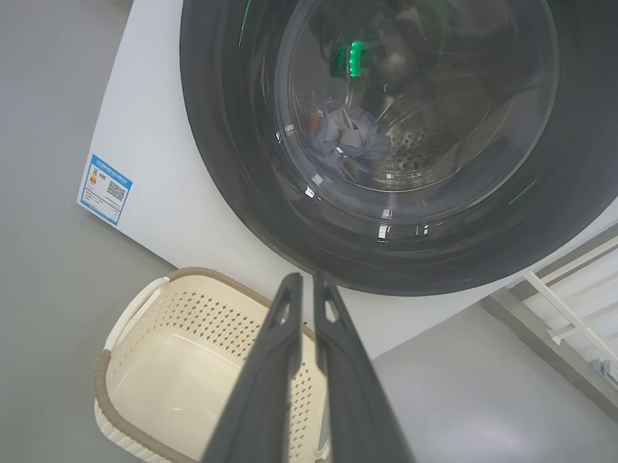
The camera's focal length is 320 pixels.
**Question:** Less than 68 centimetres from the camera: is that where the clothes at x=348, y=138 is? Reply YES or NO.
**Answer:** YES

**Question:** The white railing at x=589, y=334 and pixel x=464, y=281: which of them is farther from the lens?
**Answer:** white railing at x=589, y=334

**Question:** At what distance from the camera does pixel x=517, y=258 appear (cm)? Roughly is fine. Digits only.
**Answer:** 37

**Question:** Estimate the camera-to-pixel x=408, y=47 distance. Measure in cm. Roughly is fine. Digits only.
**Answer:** 36

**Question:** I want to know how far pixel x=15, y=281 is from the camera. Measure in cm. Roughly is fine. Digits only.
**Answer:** 42

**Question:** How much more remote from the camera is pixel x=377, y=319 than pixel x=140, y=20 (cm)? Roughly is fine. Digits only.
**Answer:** 17

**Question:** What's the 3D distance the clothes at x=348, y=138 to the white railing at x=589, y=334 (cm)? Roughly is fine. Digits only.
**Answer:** 155

